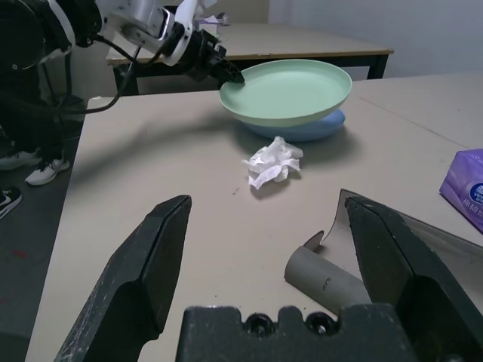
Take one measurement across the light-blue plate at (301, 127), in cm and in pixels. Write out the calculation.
Real size: about 13.4 cm
Endpoints: (258, 134), (343, 122)
Size in the image = sqrt((343 - 258)^2 + (134 - 122)^2) = 86 px
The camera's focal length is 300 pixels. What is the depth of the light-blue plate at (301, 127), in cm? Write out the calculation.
Depth = focal length * real size / size in the image = 300 * 13.4 / 86 = 46.7 cm
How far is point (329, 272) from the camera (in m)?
0.219
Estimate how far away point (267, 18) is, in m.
2.579
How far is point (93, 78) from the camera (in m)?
2.186
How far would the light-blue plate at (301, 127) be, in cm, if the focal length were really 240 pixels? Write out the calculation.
Depth = focal length * real size / size in the image = 240 * 13.4 / 86 = 37.4 cm
